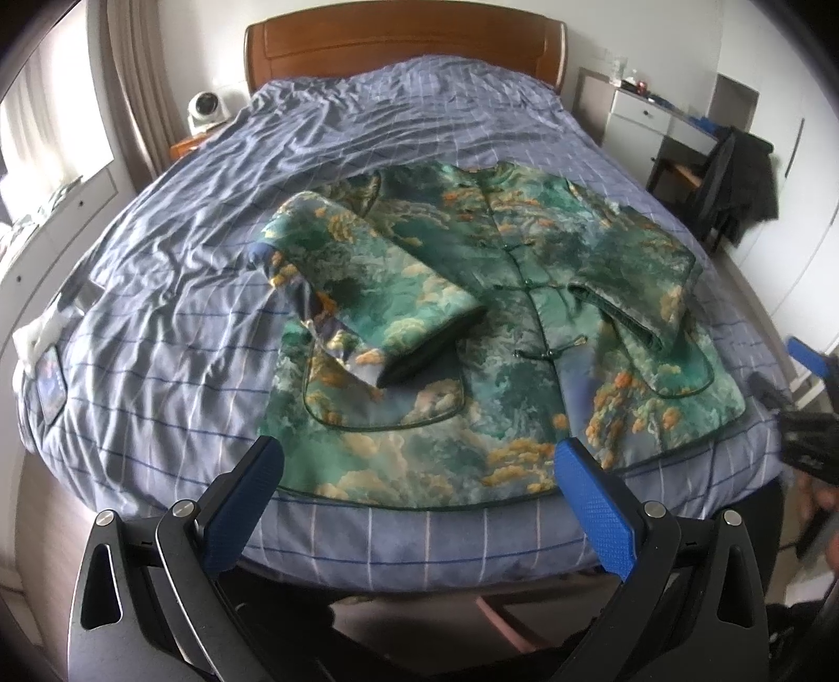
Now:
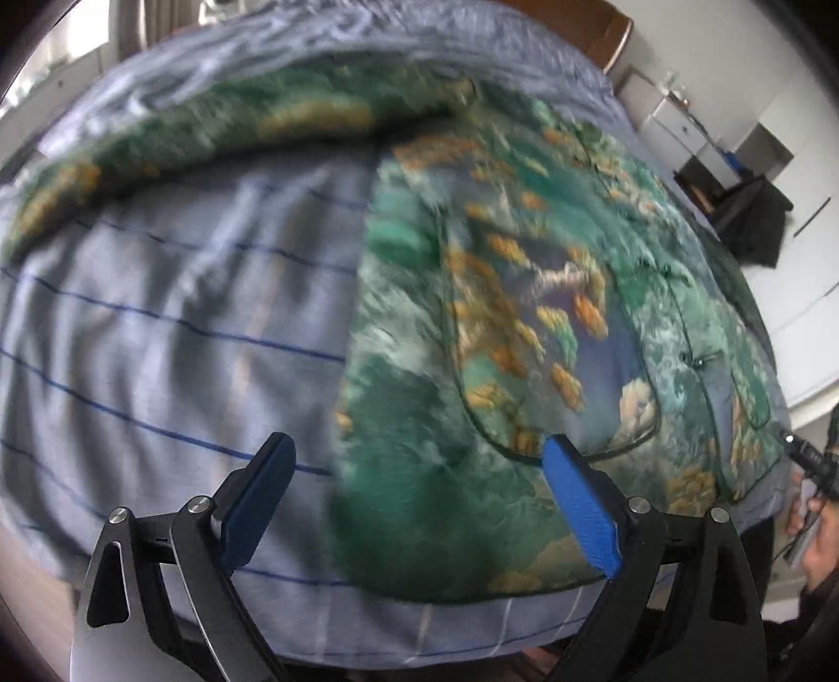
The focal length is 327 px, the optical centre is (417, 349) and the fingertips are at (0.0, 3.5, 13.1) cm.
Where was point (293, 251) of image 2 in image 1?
[254, 345]
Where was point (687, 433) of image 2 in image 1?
[507, 412]
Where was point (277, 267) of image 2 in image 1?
[247, 355]
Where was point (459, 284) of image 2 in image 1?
[316, 348]
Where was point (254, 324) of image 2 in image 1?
[237, 382]
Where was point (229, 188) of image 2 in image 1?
[224, 315]
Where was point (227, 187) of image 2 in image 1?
[222, 315]
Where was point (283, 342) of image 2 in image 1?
[249, 388]
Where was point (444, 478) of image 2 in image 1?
[291, 433]
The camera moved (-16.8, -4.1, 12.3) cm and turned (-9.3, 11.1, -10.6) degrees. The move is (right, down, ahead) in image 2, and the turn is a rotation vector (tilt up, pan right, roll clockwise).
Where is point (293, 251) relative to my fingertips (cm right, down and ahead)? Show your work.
Same point in image 1: (254, 345)
Lens distortion: too large to triangulate
Depth ≈ 15.9 cm
Right of the camera ≈ -6.6 cm
Down from the camera ≈ -5.2 cm
From the fingertips = (right, down, depth) - fingertips = (-6.6, -5.2, 15.9) - (0.0, 3.5, 13.1) = (-6.6, -8.7, 2.8) cm
Between the fingers? no
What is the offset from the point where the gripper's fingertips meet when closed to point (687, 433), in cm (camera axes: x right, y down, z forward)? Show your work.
Same point in image 1: (507, 412)
Lens distortion: too large to triangulate
Depth ≈ 16.3 cm
Right of the camera ≈ 18.7 cm
Down from the camera ≈ 5.8 cm
From the fingertips = (right, down, depth) - fingertips = (18.7, 5.8, 16.3) - (0.0, 3.5, 13.1) = (18.7, 2.3, 3.2) cm
Between the fingers? no
